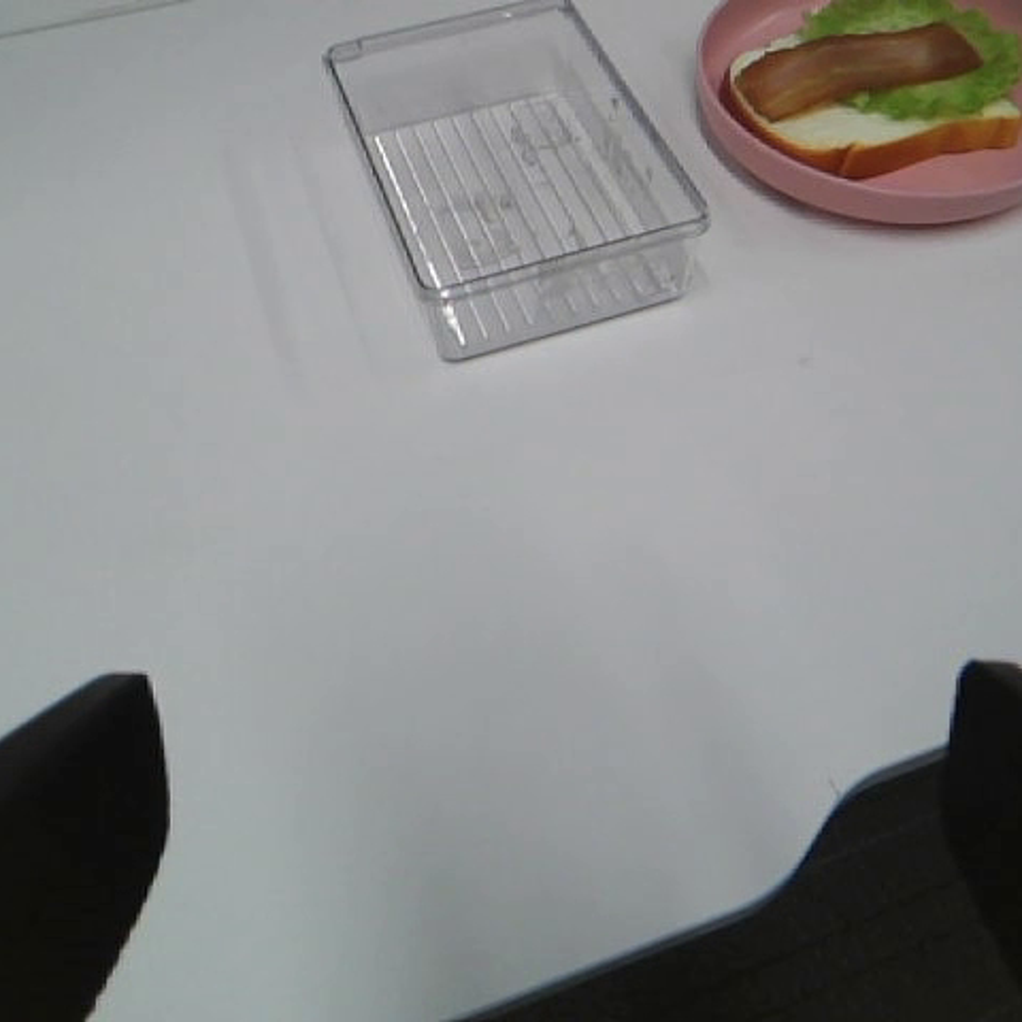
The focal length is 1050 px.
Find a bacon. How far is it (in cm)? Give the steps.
Position in the image: (829, 69)
Endpoints: (741, 92), (964, 38)
Apparent size = sqrt((964 - 741)**2 + (92 - 38)**2) = 229 px
Physical size ~ 12.5 cm
Distance from the camera = focal length * physical size / apparent size = 1050 * 12.5 / 229 = 57.3 cm
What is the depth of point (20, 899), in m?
0.090
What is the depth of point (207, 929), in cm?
33.6
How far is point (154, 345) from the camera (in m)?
0.487
